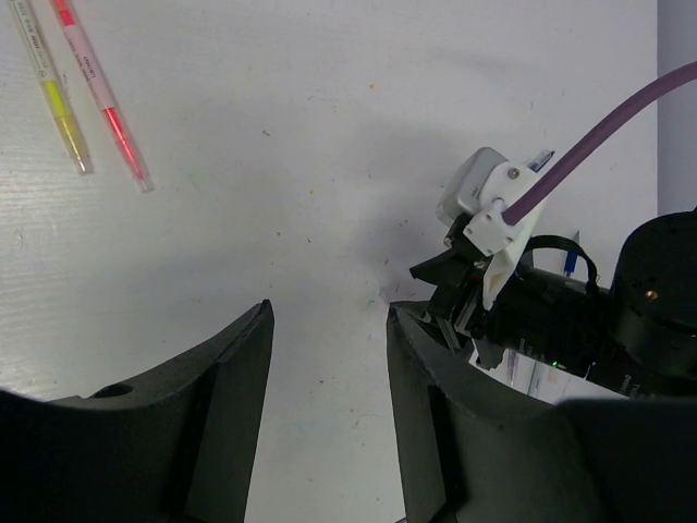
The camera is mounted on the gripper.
### Next, the distance between the yellow pen at (50, 97) and the red-pink pen at (105, 100).
About 3 centimeters, straight-line.

### I want to know how far point (533, 353) is from point (33, 350).
Close to 30 centimeters.

### Pick the nearer of point (408, 361) and point (33, 350).
Point (408, 361), it seems.

### how far past the red-pink pen at (105, 100) is point (411, 282), depth-wise
By about 14 centimeters.

### From this vantage point, how far off is the yellow pen at (50, 97)?
About 25 centimeters from the camera.

### How far into the scene is point (127, 78), counting from the camera?
Its depth is about 27 centimeters.

### What distance separates point (81, 300) from the camera?
I'd say 26 centimeters.

### distance from camera to point (533, 353)?
I'd say 26 centimeters.

